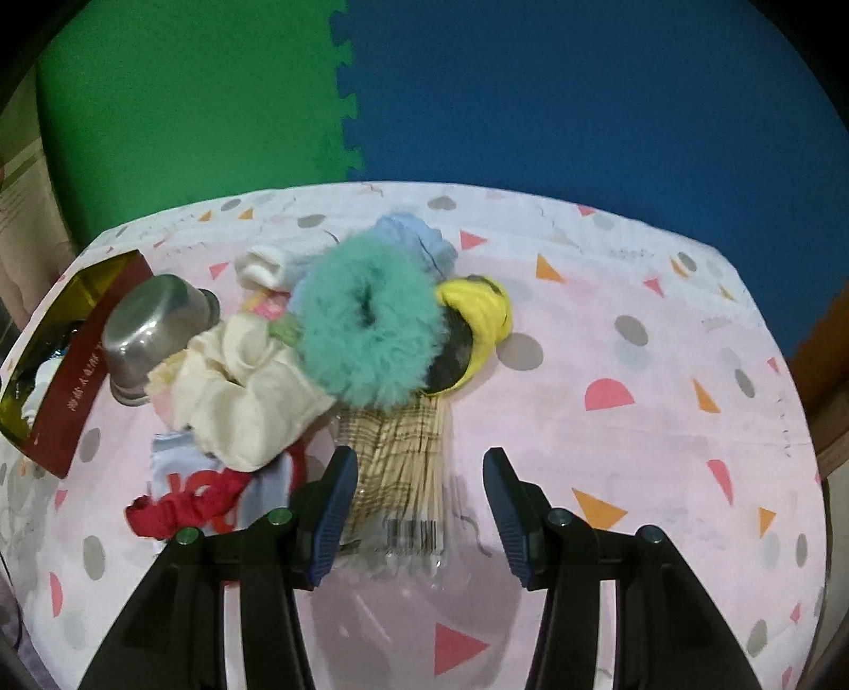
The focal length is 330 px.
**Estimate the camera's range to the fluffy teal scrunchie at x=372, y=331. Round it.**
roughly 0.15 m

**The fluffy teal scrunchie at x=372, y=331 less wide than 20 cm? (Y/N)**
Y

